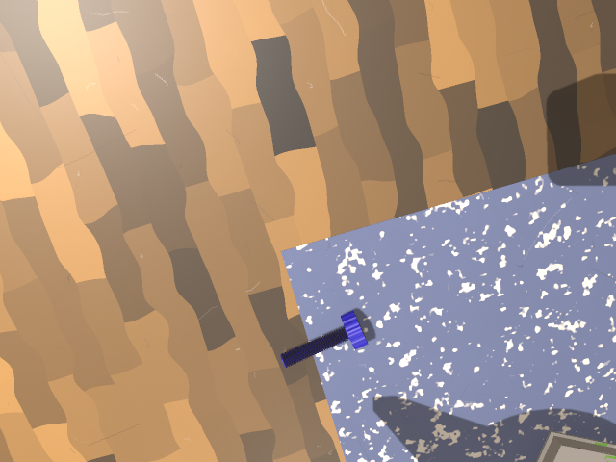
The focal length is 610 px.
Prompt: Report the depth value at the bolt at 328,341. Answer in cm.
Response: That's 23.7 centimeters.

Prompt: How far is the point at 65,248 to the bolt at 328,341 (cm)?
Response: About 10.4 centimeters, straight-line.

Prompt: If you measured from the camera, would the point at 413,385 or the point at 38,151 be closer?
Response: Closer: the point at 38,151

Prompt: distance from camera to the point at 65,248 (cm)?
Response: Depth: 22.7 centimeters.

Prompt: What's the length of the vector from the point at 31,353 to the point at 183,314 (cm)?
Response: Estimated: 6.0 centimeters.

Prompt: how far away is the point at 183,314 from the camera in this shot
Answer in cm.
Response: The depth is 23.8 centimeters.

